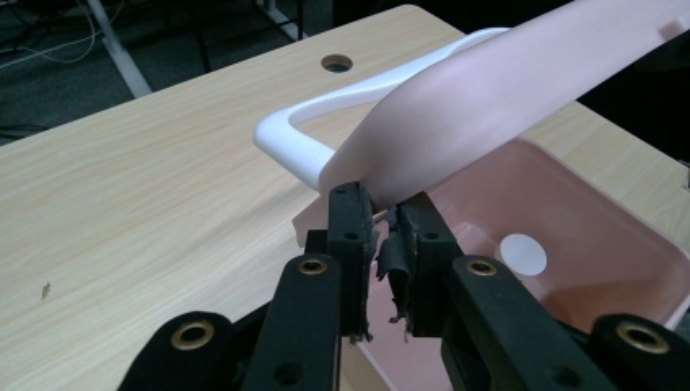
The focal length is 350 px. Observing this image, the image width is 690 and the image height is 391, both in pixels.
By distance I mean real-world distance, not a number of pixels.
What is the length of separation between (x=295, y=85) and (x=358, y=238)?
477 millimetres

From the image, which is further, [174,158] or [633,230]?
[174,158]

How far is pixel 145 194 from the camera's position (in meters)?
0.387

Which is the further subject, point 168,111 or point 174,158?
point 168,111

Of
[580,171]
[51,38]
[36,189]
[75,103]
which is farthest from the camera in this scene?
[51,38]

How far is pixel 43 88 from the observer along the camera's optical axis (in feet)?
4.658

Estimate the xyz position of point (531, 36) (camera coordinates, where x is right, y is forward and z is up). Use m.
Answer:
(0.048, 0.091, 0.041)

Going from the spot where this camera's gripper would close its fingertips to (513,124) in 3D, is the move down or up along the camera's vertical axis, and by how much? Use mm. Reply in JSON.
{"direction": "up", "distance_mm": 25}

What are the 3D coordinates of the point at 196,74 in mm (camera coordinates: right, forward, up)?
(-650, 1537, 530)

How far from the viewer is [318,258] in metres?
0.074

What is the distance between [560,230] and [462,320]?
0.289 metres

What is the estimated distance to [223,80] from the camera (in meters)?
0.515

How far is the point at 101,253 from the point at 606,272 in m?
0.454

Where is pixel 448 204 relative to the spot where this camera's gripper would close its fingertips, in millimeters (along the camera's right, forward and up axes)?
(87, 216, -1)

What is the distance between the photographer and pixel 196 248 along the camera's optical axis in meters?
0.353

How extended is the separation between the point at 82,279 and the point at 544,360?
394 millimetres

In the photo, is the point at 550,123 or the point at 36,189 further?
the point at 550,123

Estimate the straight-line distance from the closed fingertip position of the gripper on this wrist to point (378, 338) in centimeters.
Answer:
23.3

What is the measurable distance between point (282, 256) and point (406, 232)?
282mm

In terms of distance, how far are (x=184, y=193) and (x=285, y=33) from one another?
160.3 cm

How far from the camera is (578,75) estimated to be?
0.094m

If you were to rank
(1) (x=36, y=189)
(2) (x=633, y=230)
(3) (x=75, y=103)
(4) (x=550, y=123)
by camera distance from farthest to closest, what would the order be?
(3) (x=75, y=103), (4) (x=550, y=123), (1) (x=36, y=189), (2) (x=633, y=230)

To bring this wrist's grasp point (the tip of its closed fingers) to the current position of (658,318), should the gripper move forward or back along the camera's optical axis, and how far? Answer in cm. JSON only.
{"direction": "forward", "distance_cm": 10.3}

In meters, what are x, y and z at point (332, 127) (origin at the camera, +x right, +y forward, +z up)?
(-0.016, 0.469, 0.090)

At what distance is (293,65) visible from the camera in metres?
0.545

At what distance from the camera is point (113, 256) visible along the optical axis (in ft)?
1.123

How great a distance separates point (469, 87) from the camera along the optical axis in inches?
3.31
